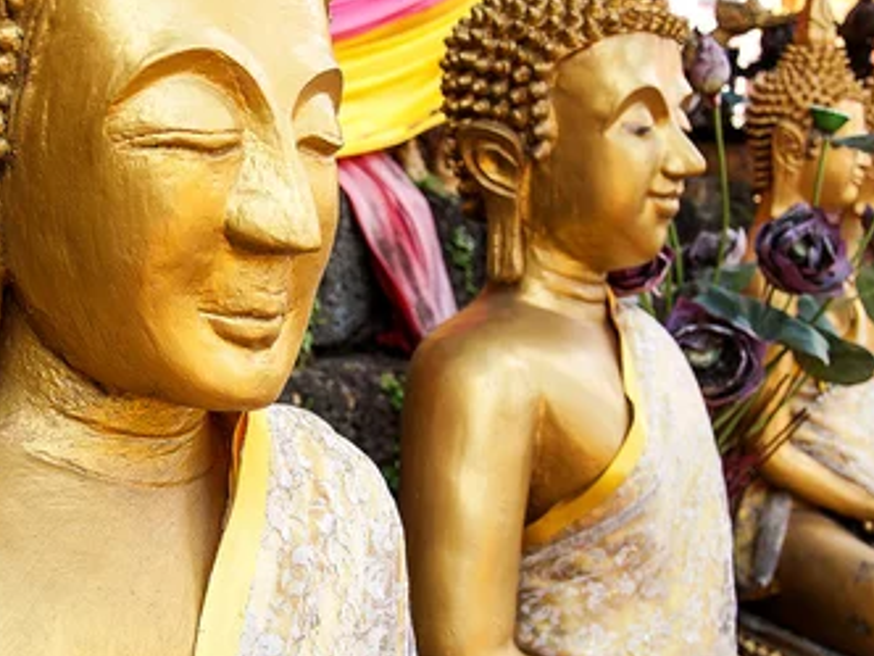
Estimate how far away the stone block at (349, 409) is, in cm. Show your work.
Edge pixels: (394, 358), (394, 492)
True size ≈ 28.8 cm
Apparent size = 492 − 358 = 134 px
Focal length ≈ 1430 px
Depth = focal length × true size / apparent size = 1430 × 28.8 / 134 = 307.3 cm
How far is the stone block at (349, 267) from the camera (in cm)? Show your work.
Edge pixels: (347, 201), (310, 351)
True size ≈ 34.6 cm
Apparent size = √((347 − 310)² + (351 − 201)²) = 154 px
Depth = focal length × true size / apparent size = 1430 × 34.6 / 154 = 321.3 cm
